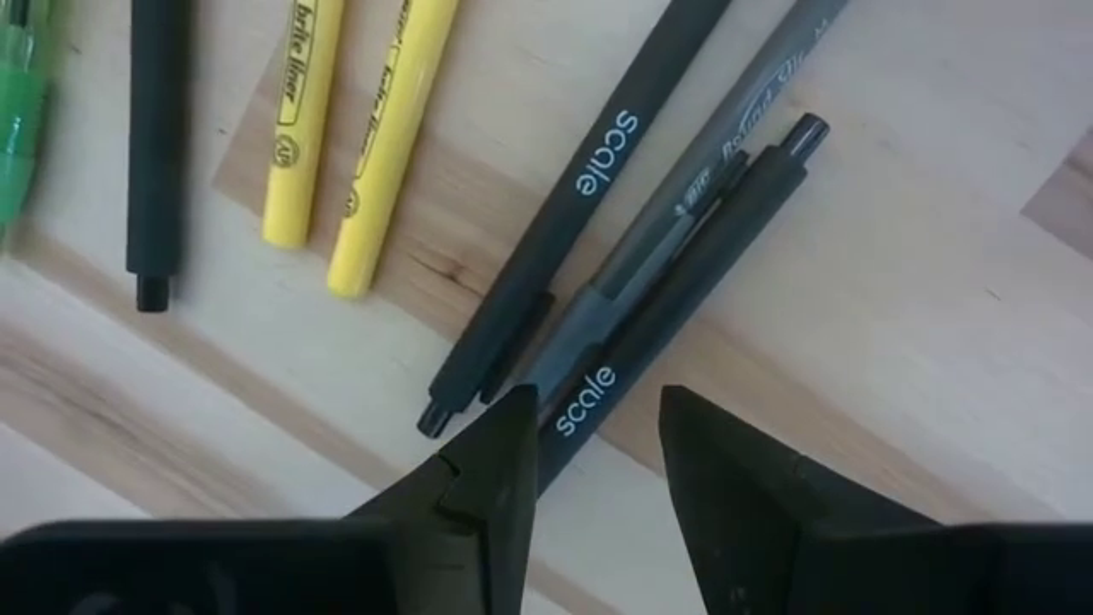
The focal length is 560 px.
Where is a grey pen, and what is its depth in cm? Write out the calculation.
Position in the image: (707, 168)
Opposite edges: (665, 181), (706, 211)
Size in the image = √((706 − 665)² + (211 − 181)²) = 51 px
Real size ≈ 1.0 cm
Depth = focal length × real size / size in the image = 560 × 1.0 / 51 = 11.0 cm
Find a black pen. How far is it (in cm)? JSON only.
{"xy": [772, 180], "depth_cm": 10.8}
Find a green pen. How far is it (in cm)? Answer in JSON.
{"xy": [17, 164], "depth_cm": 12.5}
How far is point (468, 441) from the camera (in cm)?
7.9
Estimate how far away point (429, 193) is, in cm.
12.2
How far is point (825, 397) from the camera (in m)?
0.122
